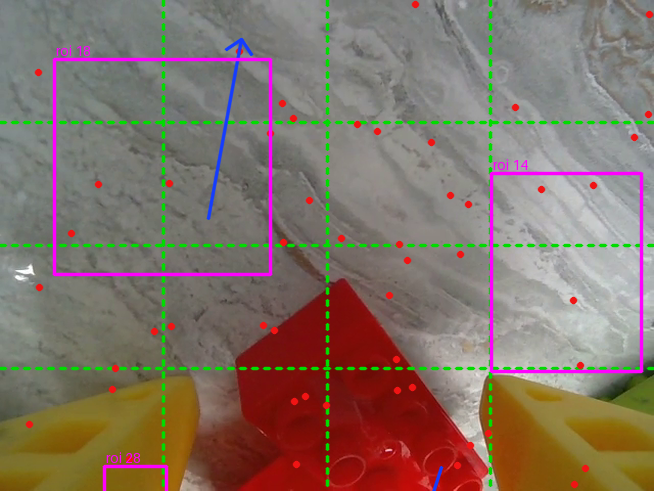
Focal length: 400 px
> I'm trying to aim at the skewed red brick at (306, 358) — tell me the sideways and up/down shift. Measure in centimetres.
Left 0.6cm, up 1.7cm
